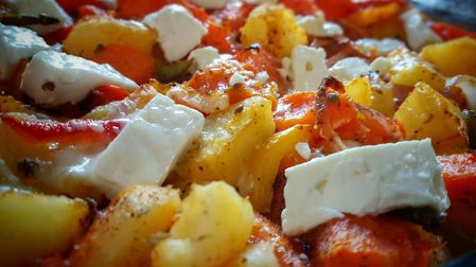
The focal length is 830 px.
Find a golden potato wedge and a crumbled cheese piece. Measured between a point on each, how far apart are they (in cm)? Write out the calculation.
Golden potato wedge: at (228, 143), depth: about 17.9 cm
Crumbled cheese piece: at (67, 78), depth: about 19.8 cm
Offset across the image: about 4.2 cm
Depth offset = 19.8 - 17.9 = 1.9 cm
Total distance = sqrt(offset across the image^2 + depth offset^2) = sqrt(4.2^2 + 1.9^2) = 4.6 cm
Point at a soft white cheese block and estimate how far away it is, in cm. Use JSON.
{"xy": [363, 183], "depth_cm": 17.1}
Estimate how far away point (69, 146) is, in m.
0.176
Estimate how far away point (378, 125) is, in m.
0.192
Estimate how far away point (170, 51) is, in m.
0.230
